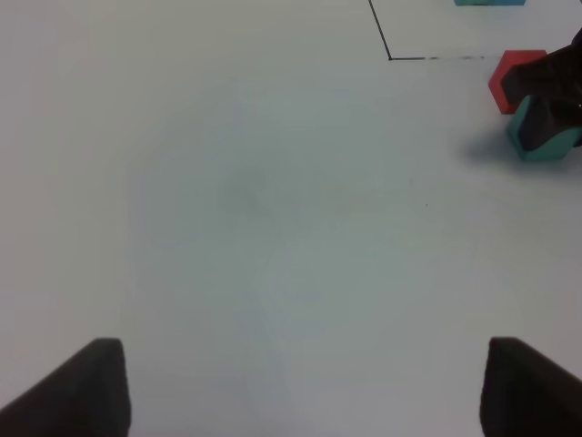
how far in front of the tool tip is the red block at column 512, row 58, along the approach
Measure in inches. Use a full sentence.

Ignoring sideways offset, the red block at column 512, row 58 is ahead of the fingertips along the gripper's axis by 15.8 inches.

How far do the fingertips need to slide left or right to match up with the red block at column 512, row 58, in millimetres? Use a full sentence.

The left/right displacement of the red block at column 512, row 58 relative to the tool tip is 188 millimetres right.

